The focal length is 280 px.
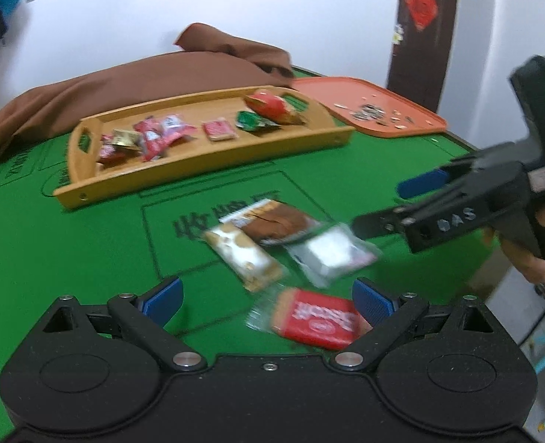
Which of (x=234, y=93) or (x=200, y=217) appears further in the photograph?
(x=234, y=93)

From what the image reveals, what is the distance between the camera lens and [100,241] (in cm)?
21.1

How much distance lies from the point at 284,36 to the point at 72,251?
115.5 cm

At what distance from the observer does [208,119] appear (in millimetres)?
399

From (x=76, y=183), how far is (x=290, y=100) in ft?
1.287

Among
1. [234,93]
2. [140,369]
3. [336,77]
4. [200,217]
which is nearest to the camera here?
[140,369]

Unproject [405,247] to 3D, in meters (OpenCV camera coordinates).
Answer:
(0.119, 0.024, 0.225)

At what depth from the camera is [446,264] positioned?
210 millimetres

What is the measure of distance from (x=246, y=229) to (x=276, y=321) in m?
0.080

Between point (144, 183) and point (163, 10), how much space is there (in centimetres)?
87.5

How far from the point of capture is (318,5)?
940 millimetres

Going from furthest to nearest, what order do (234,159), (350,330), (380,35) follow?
(380,35) → (234,159) → (350,330)

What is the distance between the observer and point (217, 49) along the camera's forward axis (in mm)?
640

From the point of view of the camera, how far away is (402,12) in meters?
1.260

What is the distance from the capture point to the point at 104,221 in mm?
231

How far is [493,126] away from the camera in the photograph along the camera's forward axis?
1590mm

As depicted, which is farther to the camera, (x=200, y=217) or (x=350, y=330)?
(x=200, y=217)

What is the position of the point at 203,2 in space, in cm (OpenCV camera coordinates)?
(-25.4, -80.4, 75.7)

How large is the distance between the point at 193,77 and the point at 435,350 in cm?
59.4

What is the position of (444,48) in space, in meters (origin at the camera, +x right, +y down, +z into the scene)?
(1.413, -1.393, 1.602)

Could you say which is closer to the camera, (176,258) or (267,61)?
(176,258)

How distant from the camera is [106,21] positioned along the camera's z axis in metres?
0.635

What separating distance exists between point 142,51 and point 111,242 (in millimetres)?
909
